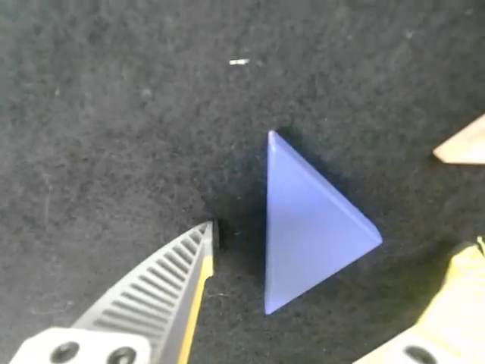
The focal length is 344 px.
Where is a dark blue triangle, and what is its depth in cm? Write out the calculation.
Pixel: (306, 227)
Opposite edges: (267, 222), (373, 224)
Span in the image = √((373 - 267)² + (224 - 222)²) = 106 px
Physical span ≈ 3.2 cm
Depth = focal length · physical span / span in the image = 344 · 3.2 / 106 = 10.4 cm
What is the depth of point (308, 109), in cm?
8.9
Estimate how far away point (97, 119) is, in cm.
9.3
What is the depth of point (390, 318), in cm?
12.6
